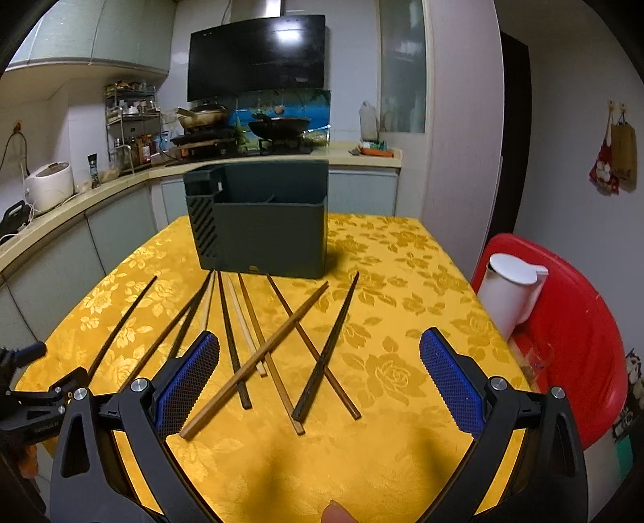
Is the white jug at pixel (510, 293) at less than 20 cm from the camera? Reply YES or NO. NO.
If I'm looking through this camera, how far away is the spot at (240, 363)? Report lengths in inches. About 9.0 in.
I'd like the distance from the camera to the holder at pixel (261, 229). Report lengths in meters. About 0.332 m.
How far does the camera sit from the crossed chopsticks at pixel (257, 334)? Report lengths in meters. About 0.262 m.
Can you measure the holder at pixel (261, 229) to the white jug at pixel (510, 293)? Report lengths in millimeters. About 509 mm.
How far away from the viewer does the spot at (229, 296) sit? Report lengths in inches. About 12.8 in.
